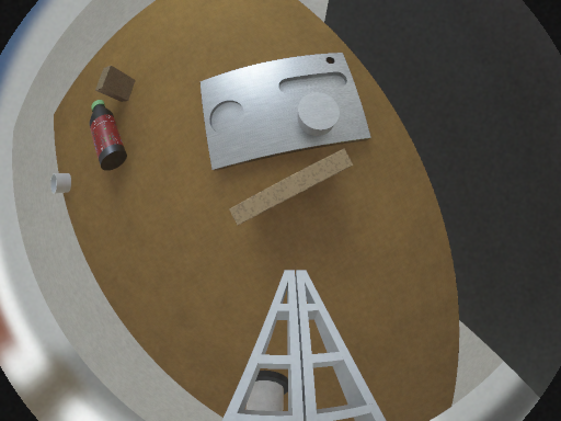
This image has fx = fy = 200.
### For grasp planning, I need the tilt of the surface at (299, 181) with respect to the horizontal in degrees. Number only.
0

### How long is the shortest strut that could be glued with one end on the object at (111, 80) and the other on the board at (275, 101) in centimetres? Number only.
17.0

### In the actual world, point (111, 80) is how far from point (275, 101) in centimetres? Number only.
29.6

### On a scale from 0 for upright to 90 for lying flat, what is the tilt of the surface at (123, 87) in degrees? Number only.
0

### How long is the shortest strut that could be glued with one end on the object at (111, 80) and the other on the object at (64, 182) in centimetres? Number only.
24.1

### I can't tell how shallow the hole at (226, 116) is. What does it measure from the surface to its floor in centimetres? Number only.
0.7

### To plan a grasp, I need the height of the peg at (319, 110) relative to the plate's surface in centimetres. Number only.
2.9

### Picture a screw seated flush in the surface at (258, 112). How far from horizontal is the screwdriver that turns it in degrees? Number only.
90

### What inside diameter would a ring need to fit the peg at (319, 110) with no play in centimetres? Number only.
4.9

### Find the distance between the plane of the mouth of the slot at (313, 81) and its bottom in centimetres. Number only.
1.0

